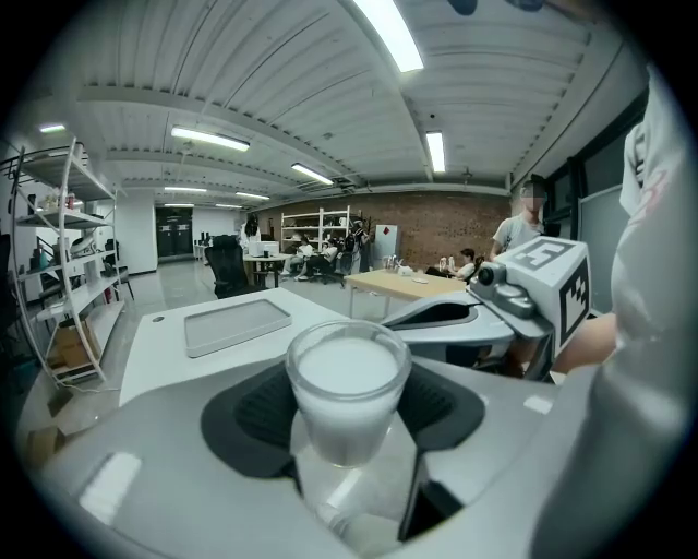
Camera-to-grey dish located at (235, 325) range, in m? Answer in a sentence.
I'd estimate 0.39 m.
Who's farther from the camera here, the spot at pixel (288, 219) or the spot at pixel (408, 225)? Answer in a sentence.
The spot at pixel (288, 219) is further away.
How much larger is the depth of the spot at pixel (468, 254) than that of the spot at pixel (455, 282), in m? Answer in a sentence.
The spot at pixel (468, 254) is farther by 0.66 m.
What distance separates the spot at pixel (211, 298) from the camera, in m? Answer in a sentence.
It's roughly 2.07 m from the lens.
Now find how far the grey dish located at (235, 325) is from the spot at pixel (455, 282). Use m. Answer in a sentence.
My estimate is 1.42 m.
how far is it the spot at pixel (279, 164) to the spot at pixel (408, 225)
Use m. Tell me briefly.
~2.68 m
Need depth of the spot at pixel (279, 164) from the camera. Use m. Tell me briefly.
2.51 m from the camera.
